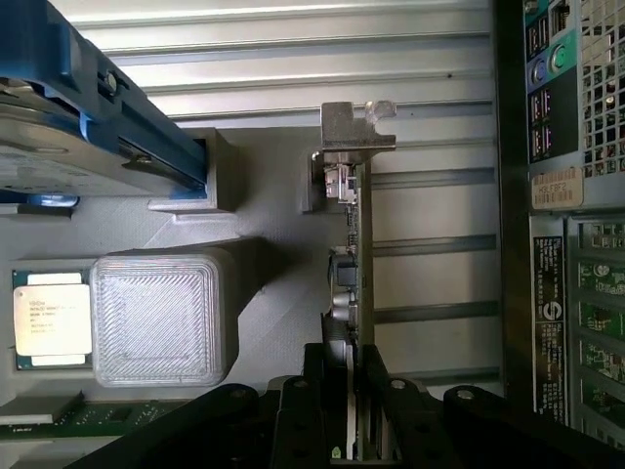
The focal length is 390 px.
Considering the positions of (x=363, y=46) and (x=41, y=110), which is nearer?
(x=41, y=110)

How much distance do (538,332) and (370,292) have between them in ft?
0.402

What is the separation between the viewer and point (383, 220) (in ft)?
0.740

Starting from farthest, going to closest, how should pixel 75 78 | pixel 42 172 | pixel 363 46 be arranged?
pixel 363 46
pixel 42 172
pixel 75 78

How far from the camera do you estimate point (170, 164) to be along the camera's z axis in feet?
0.458

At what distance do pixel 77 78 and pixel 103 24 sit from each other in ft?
0.623

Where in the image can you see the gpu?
(355, 255)

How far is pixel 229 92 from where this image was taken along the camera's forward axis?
0.224m

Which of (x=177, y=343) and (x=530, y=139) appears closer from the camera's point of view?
(x=177, y=343)

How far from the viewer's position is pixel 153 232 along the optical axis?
8.56 inches

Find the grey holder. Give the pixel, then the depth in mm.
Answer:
(270,294), 219 mm

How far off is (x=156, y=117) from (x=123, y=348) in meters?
0.077

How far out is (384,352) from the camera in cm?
22.7

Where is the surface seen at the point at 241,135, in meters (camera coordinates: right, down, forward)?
(-0.040, -0.059, 0.220)

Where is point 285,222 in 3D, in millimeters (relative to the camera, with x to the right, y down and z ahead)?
(-15, -9, 219)

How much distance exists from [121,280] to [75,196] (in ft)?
0.547

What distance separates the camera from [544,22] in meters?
0.188

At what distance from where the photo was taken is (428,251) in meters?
0.226

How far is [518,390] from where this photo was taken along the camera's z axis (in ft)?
0.691

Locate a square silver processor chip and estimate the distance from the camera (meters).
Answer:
(50,317), 0.201 meters
